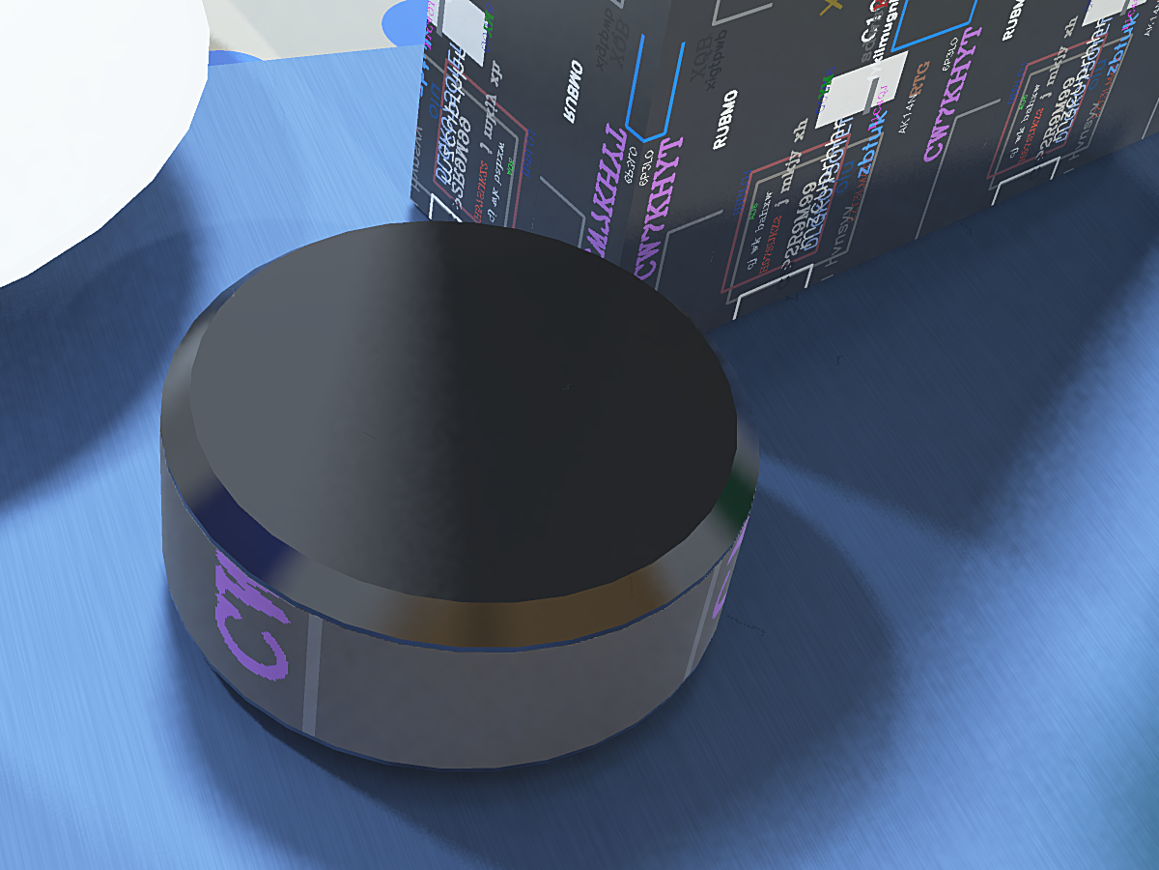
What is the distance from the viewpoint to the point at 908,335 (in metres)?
0.346

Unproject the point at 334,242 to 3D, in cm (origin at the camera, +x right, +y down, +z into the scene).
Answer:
(-3.7, -2.9, 28.8)

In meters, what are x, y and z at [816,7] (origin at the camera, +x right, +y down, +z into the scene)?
(0.037, -0.066, 0.297)

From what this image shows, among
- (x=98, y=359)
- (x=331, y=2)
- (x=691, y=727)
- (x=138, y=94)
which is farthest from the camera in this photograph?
(x=331, y=2)

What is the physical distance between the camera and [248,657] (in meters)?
0.257

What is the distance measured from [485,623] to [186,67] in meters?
0.139

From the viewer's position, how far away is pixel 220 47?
381 millimetres

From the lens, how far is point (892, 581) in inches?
11.89

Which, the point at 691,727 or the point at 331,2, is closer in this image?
the point at 691,727

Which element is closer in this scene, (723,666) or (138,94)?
(723,666)

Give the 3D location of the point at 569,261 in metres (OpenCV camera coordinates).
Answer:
(-0.002, -0.027, 0.292)

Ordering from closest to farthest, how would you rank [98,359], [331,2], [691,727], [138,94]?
[691,727], [98,359], [138,94], [331,2]

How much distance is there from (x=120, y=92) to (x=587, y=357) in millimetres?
114

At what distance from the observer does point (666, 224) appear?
30.8 cm

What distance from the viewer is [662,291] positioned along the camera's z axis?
1.050 feet

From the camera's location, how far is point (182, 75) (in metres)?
0.332

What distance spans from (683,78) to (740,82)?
0.54 inches

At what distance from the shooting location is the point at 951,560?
0.307 metres

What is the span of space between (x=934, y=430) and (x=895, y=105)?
57 millimetres

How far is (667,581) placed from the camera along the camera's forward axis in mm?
251

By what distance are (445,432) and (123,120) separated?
106 millimetres

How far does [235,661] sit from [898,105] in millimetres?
152

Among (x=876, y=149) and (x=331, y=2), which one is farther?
(x=331, y=2)
